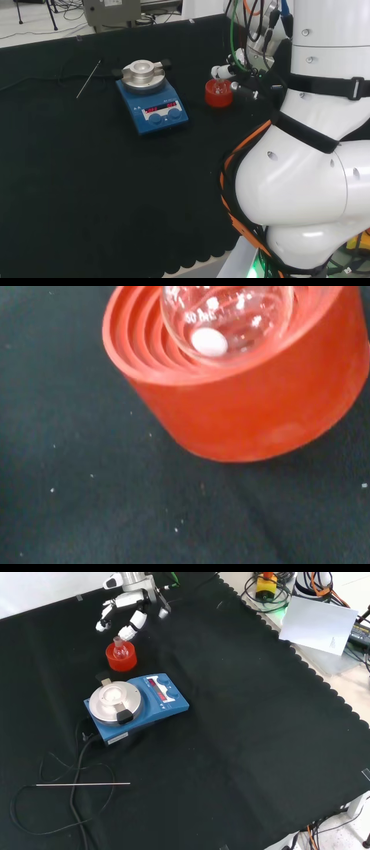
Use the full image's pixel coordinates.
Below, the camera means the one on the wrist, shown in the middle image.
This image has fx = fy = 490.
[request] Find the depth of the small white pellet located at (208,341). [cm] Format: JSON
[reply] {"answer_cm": 16.7}
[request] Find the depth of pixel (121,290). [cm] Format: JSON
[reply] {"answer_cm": 19.8}
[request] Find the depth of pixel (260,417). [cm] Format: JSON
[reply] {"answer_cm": 16.6}
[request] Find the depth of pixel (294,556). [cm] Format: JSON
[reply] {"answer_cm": 16.0}
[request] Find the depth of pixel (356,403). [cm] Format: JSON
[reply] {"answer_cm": 18.4}
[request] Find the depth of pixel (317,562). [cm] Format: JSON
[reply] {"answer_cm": 15.6}
